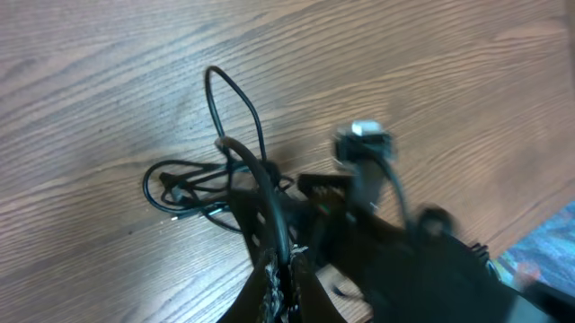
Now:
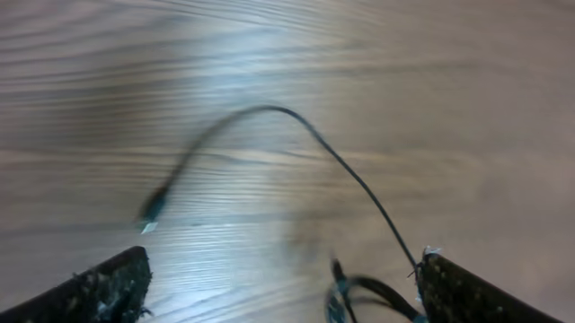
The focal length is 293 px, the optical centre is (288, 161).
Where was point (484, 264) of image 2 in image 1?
[427, 172]
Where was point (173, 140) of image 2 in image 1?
[74, 166]
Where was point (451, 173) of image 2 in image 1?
[352, 103]
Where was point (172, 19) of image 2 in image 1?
[23, 64]
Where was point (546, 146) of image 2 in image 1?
[431, 49]
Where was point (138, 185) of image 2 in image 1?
[58, 217]
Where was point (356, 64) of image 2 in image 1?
[213, 42]
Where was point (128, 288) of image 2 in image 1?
on the gripper
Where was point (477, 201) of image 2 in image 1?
[390, 119]
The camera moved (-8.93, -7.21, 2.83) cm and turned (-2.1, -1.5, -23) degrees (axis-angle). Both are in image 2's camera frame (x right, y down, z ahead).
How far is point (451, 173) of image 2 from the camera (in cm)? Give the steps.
In image 1: (352, 103)
Lens distortion: small
Corrected for the turn = (352, 103) rotated by (2.1, 1.5, 23) degrees = (380, 123)
Shift in x = 380 - 451 = -71 px
Pixels from centre = 380 - 288 = 92 px
Depth = (focal length * move right - pixels from centre * move ahead) / shift = (293 * (-8.93) - 92 * 2.83) / (-71) = (-2616.49 - 260.36) / (-71) = -2876.85 / (-71) = 40.5 cm
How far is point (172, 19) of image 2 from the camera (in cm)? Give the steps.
In image 1: (23, 64)
Lens distortion: small
Corrected for the turn = (23, 64) rotated by (2.1, 1.5, 23) degrees = (92, -40)
Shift in x = 92 - 172 = -80 px
Pixels from centre = 92 - 288 = -196 px
Depth = (focal length * move right - pixels from centre * move ahead) / shift = (293 * (-8.93) - (-196) * 2.83) / (-80) = (-2616.49 - (-554.68)) / (-80) = -2061.81 / (-80) = 25.8 cm
